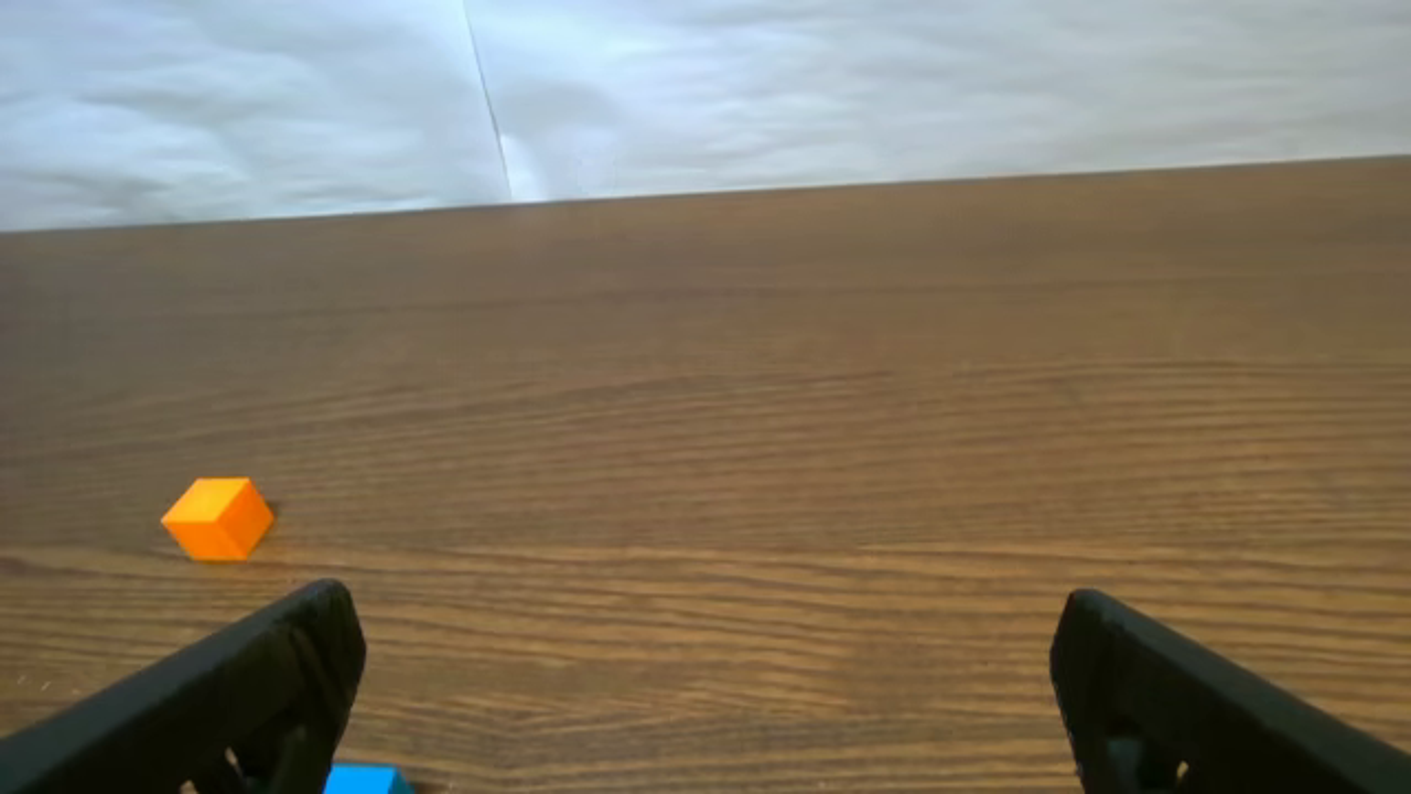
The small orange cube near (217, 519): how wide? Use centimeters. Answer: 3.8 centimeters
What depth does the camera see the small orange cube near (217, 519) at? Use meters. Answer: 0.307 meters
